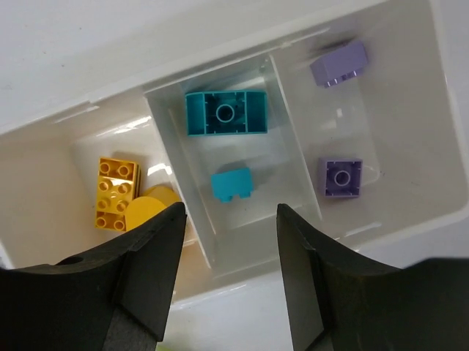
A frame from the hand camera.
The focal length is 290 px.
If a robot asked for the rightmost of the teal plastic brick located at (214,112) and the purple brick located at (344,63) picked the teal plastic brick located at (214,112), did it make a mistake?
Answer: yes
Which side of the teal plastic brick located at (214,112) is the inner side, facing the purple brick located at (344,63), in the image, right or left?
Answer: right
